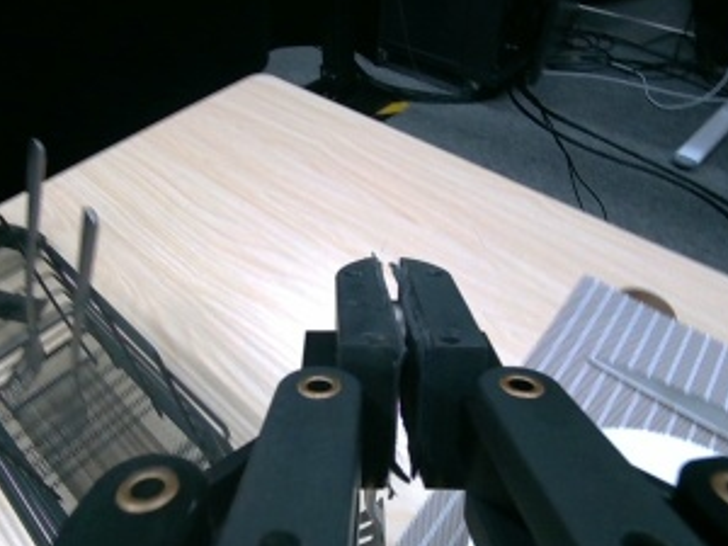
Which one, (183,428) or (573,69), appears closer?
(183,428)

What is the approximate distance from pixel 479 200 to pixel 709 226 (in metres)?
1.23

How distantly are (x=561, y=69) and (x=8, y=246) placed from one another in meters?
2.07

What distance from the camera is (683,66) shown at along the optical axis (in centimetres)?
205.9

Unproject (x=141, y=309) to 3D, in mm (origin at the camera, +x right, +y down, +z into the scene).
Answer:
(-186, 31, 433)

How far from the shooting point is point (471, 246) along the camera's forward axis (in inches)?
19.21

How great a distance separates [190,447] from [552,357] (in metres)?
0.27

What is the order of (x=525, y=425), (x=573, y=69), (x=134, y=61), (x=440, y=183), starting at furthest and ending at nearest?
(x=573, y=69) → (x=134, y=61) → (x=440, y=183) → (x=525, y=425)

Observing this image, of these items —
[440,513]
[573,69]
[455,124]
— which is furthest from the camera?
[573,69]

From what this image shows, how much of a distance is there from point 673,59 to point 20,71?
222.9 centimetres

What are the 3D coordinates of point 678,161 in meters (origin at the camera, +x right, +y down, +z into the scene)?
(0.944, -0.337, 1.617)

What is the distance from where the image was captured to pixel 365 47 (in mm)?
1951

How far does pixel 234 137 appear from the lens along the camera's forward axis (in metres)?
0.60

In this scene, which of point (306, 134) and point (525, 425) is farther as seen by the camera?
point (306, 134)

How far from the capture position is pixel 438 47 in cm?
182.6

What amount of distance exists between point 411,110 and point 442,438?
6.072ft

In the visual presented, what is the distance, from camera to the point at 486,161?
1.63m

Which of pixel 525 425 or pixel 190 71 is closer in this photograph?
pixel 525 425

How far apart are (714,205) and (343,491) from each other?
69.84 inches

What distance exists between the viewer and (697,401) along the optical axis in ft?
1.25

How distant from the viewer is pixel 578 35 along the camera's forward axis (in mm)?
2237

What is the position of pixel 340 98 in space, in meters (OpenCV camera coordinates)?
(-0.080, -0.594, 1.782)

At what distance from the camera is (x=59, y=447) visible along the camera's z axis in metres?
0.35
